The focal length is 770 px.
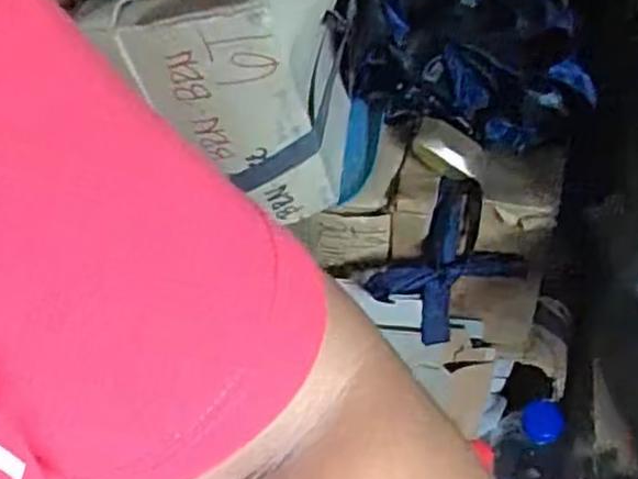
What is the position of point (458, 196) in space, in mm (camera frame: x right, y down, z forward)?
(93, -29, 511)

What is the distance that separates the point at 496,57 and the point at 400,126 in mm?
90

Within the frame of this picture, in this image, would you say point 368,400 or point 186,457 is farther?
point 368,400

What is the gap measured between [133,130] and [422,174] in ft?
1.166

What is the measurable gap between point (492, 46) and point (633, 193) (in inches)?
5.92

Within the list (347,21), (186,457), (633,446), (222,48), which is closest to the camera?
(186,457)

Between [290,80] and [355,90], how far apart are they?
15.2 cm

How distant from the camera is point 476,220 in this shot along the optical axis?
20.23 inches

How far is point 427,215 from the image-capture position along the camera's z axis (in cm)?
51.4

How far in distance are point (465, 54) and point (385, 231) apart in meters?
0.128

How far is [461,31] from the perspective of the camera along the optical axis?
1.599 ft

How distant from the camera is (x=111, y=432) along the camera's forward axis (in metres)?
0.183

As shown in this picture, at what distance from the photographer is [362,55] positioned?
53.1 cm

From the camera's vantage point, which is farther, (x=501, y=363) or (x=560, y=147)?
(x=501, y=363)

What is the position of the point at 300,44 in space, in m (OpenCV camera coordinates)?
(-0.010, -0.103, 0.407)

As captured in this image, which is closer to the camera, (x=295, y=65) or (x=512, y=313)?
(x=295, y=65)

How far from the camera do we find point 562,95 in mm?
503

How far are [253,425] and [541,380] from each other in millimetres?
468

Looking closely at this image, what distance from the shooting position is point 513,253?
1.708 feet

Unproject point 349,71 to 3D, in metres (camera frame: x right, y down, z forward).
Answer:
(0.022, -0.120, 0.552)

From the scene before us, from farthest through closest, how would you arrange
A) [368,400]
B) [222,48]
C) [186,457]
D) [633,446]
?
[633,446], [222,48], [368,400], [186,457]

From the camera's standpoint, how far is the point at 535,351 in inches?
23.87

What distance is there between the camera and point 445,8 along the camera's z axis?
0.494 meters
